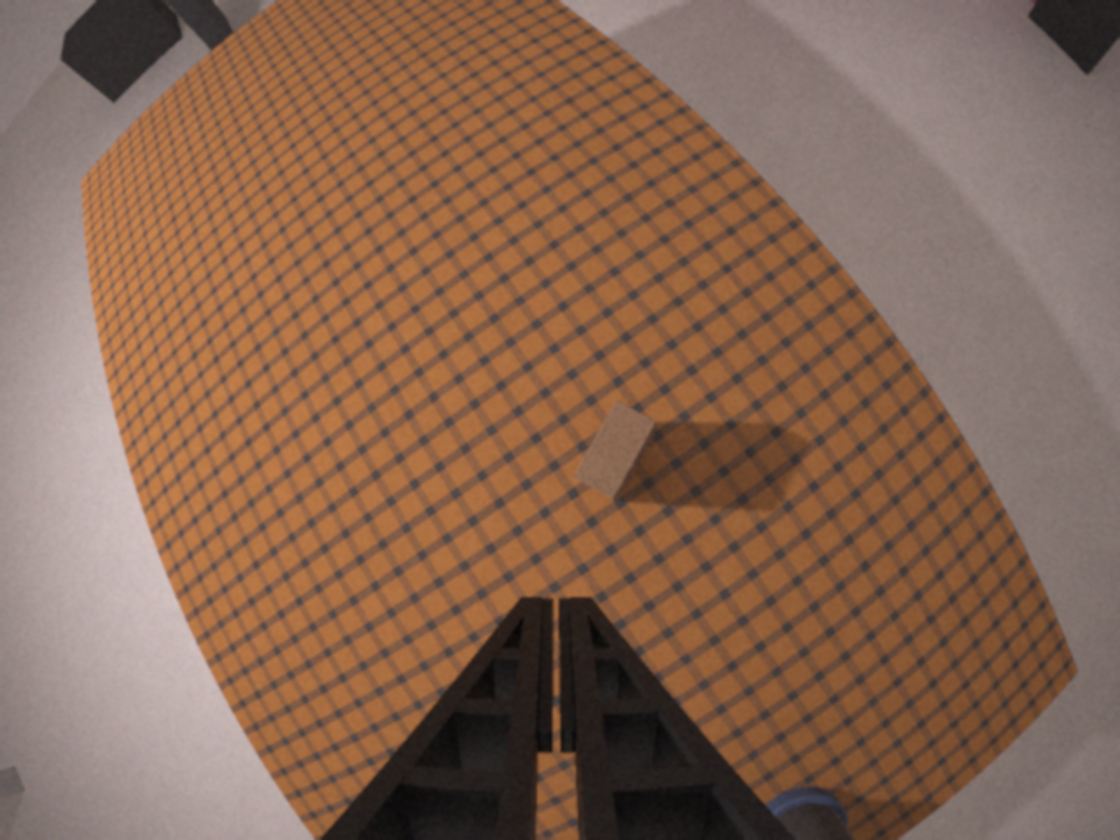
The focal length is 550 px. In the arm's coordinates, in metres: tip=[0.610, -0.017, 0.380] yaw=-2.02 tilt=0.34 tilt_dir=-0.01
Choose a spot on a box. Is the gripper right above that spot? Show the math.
Box: at (616, 450)
Going straight down, the gripper lands at: (620, 531)
Error right in the image ≈ 0.002 m
Error up in the image ≈ 0.059 m
Image right, in the arm's axes = (cos(yaw), sin(yaw)) = (cos(-2.02), sin(-2.02)) = (-0.434, -0.901)
Image up, in the arm's axes = (-sin(yaw), cos(yaw)) = (0.901, -0.434)
Move = error right × image right + error up × image up = 0.002 × (-0.434, -0.901) + 0.059 × (0.901, -0.434) = (0.052, -0.027) m
Target = tip + move = (0.610, -0.017) + (0.052, -0.027) = (0.662, -0.044) m
Length of the move = √(0.052² + (-0.027)²) = 0.059 m
Lined up (within 0.02 m)? 0.059 ≥ 0.02, so no
